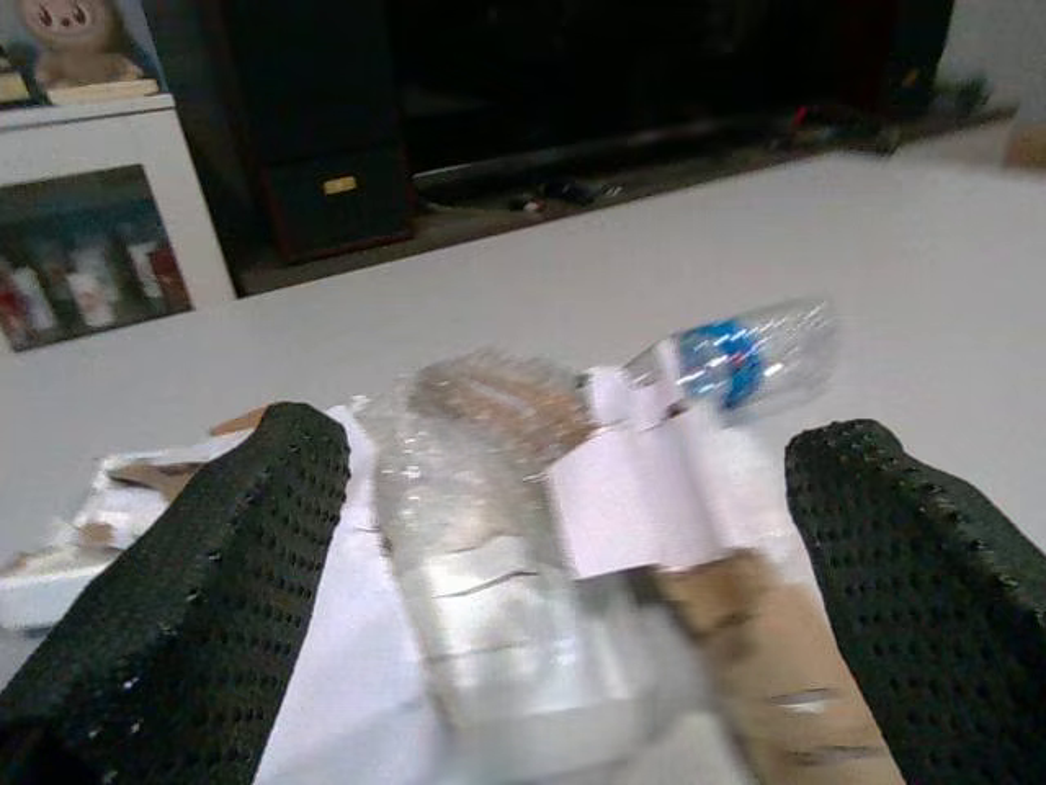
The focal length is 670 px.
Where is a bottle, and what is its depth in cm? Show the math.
Pixel: (768, 352)
Endpoints: (725, 319), (742, 406)
Size in the image = √((742 − 725)² + (406 − 319)²) = 89 px
Actual size ≈ 5.0 cm
Depth = focal length × actual size / size in the image = 670 × 5.0 / 89 = 37.6 cm
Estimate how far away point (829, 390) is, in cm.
39.3
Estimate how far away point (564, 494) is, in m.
0.220
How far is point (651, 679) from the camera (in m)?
0.230
